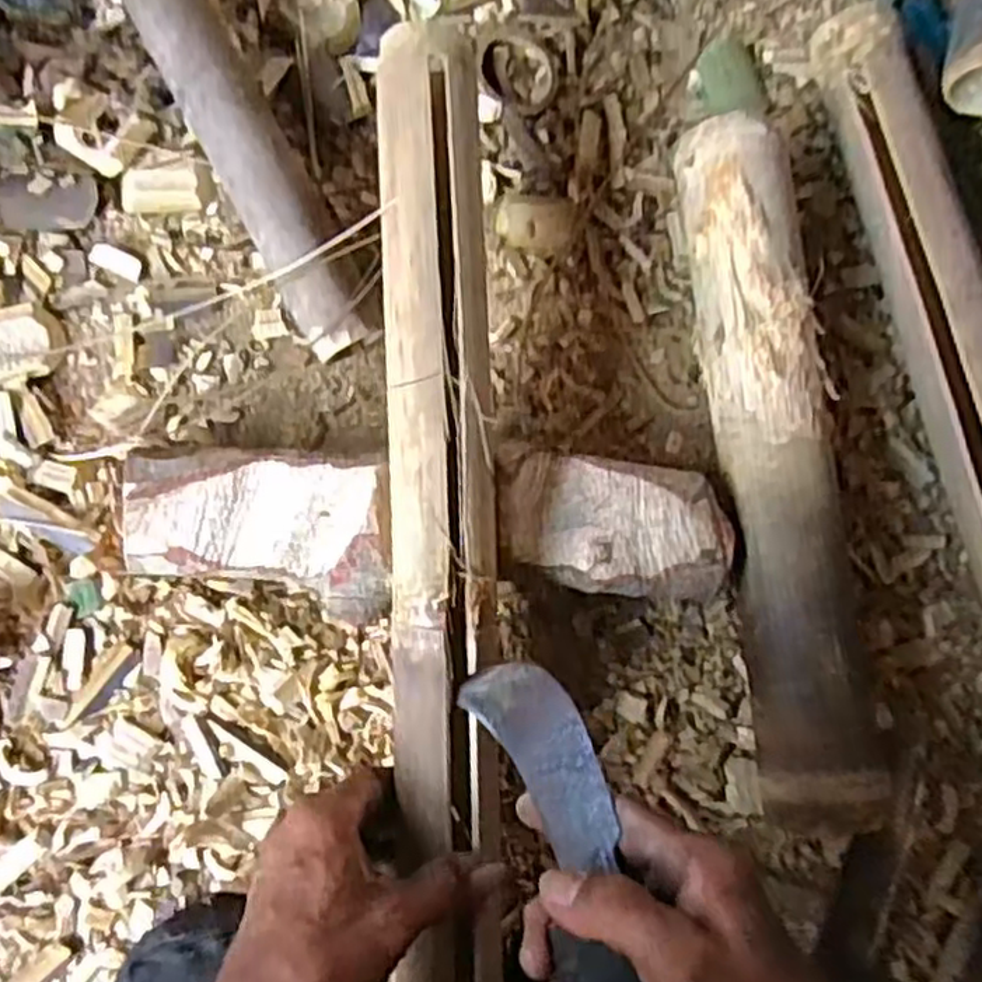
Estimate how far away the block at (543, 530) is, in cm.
51.6
